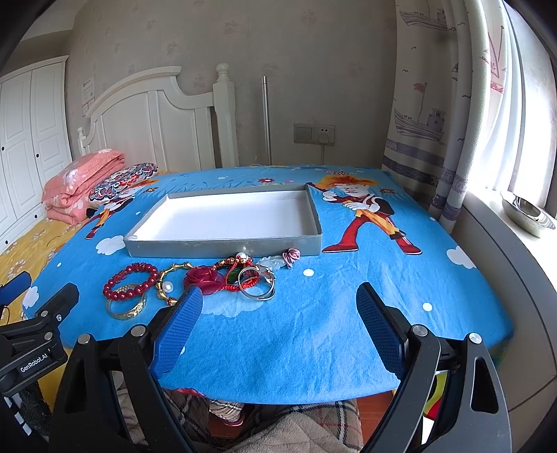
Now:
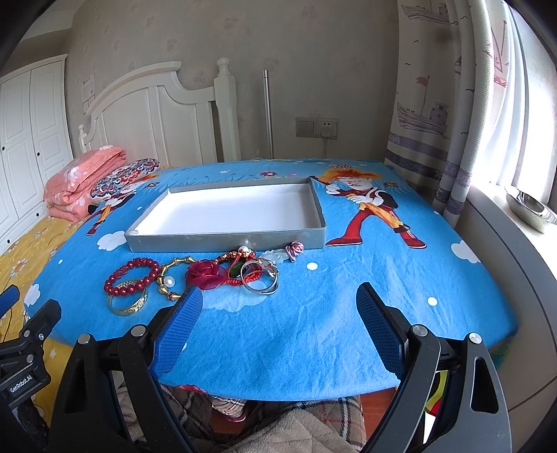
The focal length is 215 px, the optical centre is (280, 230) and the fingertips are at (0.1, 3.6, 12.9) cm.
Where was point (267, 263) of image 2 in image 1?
[264, 270]
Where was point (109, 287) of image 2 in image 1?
[108, 291]
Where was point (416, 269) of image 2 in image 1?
[412, 275]
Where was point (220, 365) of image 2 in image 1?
[218, 368]
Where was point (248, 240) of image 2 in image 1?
[246, 247]
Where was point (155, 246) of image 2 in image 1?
[153, 251]
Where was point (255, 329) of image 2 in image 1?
[252, 334]
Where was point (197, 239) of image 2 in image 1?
[195, 245]
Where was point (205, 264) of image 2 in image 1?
[203, 270]
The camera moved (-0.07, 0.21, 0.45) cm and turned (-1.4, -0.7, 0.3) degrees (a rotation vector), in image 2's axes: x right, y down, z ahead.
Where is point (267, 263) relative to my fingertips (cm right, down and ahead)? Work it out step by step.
In image 1: (264, 270)
Lens distortion: small
Without the rotation = (264, 270) rotated by (1.4, 0.7, -0.3) degrees = (267, 265)
Shift in y = 265 − 263 = 2 px, too small to triangulate
Depth ≈ 22.6 cm
Right of the camera = (x − centre x) × depth / focal length = (267 − 280) × 22.6 / 215 = -1.4 cm
Down from the camera = (y − centre y) × depth / focal length = (263 − 230) × 22.6 / 215 = 3.5 cm
Offset = (right, down, depth) − fingertips = (-1.4, 3.5, 22.6) − (0.1, 3.6, 12.9) = (-1.5, -0.1, 9.7) cm
Between the fingers? no
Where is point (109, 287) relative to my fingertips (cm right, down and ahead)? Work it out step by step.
In image 1: (108, 291)
Lens distortion: too large to triangulate
Depth ≈ 20.0 cm
Right of the camera ≈ -21.5 cm
Down from the camera ≈ 7.2 cm
Offset = (right, down, depth) − fingertips = (-21.5, 7.2, 20.0) − (0.1, 3.6, 12.9) = (-21.6, 3.6, 7.1) cm
Between the fingers? no
